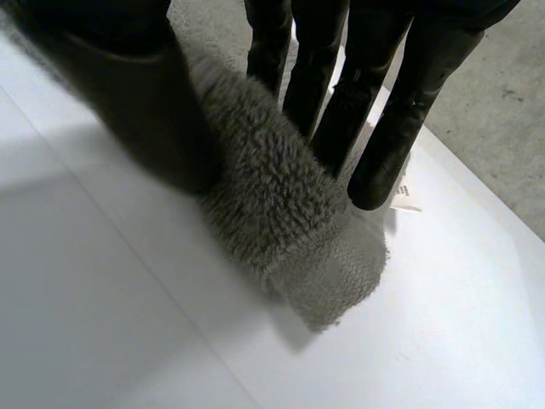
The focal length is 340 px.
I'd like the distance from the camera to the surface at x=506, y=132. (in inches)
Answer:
19.2 in
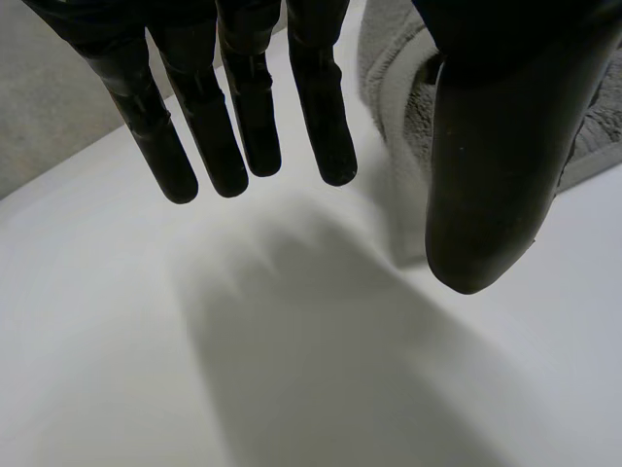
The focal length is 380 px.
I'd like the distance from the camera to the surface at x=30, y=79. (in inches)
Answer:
21.6 in
